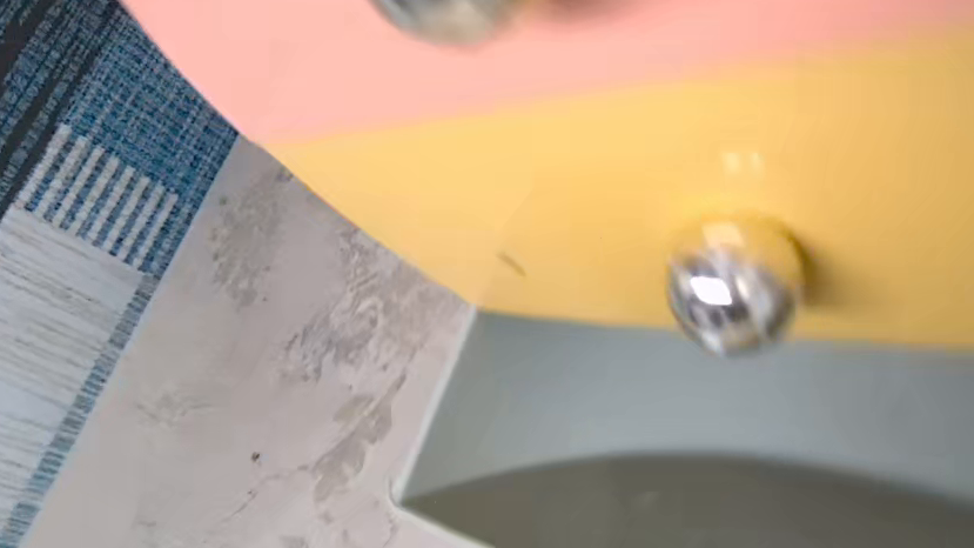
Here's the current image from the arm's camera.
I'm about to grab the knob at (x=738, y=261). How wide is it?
0.8 inches
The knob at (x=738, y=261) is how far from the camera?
4.4 inches
